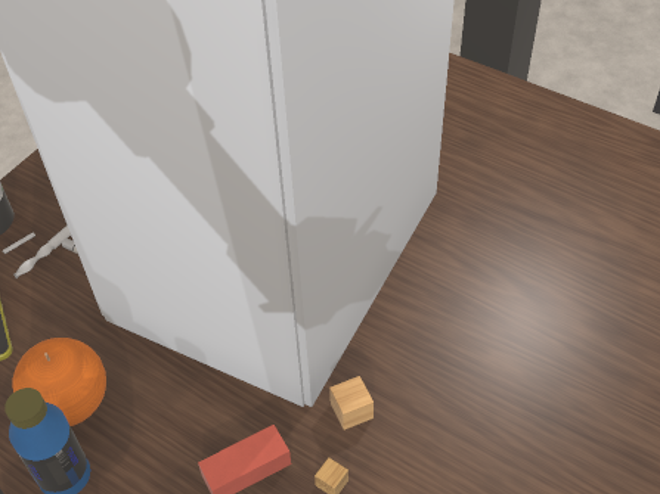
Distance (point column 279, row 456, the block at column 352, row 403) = 8.1 cm
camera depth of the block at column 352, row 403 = 81.9 cm
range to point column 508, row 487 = 79.6 cm
